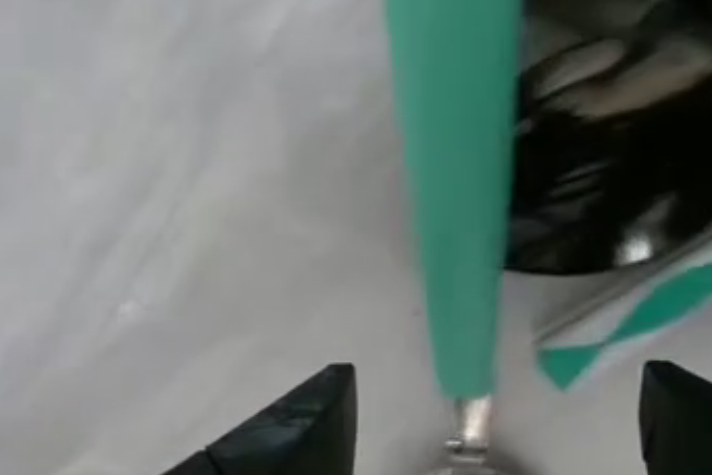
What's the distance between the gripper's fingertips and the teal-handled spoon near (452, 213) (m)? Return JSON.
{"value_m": 0.030}
